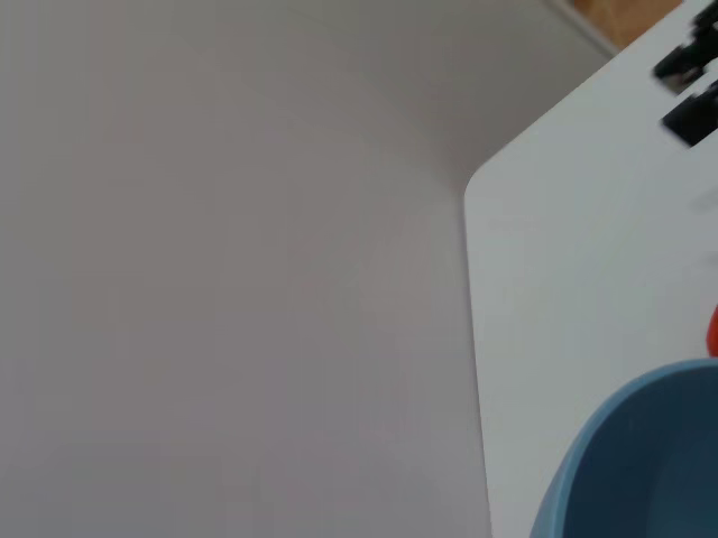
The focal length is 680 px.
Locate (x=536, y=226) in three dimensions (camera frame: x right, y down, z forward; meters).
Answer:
(0.156, -0.038, 0.578)

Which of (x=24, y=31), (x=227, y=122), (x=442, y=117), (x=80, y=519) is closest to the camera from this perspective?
(x=80, y=519)

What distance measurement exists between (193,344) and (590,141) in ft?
1.192

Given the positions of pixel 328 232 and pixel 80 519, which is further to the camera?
pixel 328 232

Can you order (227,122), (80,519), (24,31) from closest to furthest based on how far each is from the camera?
1. (80,519)
2. (24,31)
3. (227,122)

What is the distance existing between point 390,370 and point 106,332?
8.38 inches

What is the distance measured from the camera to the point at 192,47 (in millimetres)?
522

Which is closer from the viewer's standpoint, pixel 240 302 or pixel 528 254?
pixel 240 302

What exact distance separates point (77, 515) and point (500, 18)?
903 mm

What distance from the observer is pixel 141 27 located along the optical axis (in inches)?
19.56

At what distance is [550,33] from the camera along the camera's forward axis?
111.7 cm

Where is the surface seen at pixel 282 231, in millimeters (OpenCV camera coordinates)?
(-51, -30, 501)

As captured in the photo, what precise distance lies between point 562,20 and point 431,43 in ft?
1.606

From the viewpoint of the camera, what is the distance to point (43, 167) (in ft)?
1.298

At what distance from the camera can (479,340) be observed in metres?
0.582

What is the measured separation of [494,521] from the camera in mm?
488

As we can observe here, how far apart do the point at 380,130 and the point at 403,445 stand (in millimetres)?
310

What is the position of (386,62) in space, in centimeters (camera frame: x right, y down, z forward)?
(3.7, -22.1, 72.0)

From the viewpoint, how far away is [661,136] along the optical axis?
0.503 metres

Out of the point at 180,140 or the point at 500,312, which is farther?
the point at 500,312

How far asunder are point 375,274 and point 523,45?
0.614 m

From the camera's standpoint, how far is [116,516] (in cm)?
33.6

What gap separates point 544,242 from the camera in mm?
562
